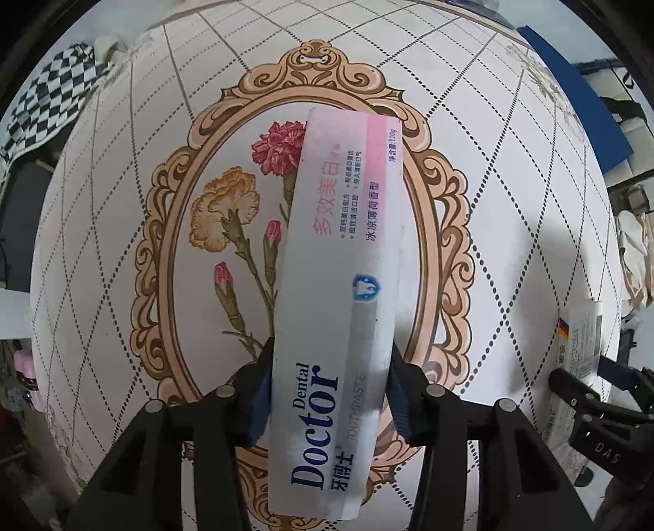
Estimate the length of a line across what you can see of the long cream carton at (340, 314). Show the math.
Real size: about 4.6 cm
Edge pixels: (276, 307), (394, 320)
Apparent size = sqrt((394 - 276)^2 + (320 - 307)^2) = 119 px
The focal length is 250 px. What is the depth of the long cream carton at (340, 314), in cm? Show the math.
Depth = focal length * real size / apparent size = 250 * 4.6 / 119 = 9.7 cm
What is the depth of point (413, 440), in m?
0.062
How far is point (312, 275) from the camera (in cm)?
9.7
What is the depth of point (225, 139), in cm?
16.9
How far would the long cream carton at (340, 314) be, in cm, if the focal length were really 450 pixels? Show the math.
Depth = focal length * real size / apparent size = 450 * 4.6 / 119 = 17.4 cm
